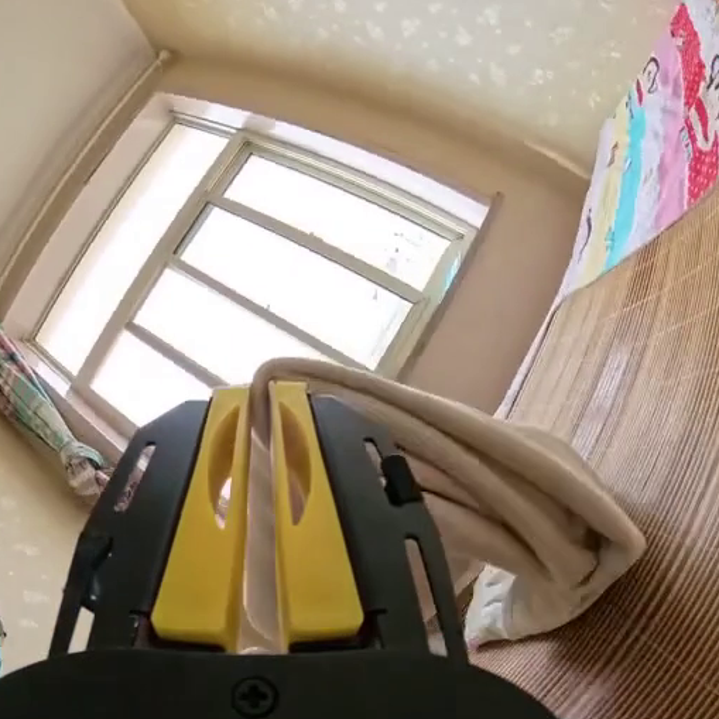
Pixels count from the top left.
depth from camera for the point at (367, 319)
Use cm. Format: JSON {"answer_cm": 175}
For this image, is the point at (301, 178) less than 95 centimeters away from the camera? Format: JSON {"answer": false}
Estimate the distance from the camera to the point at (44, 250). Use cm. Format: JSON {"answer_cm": 170}
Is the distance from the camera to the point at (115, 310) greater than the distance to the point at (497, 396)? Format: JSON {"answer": true}
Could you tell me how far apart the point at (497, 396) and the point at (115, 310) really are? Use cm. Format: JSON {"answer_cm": 190}
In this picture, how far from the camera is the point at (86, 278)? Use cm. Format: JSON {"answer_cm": 194}
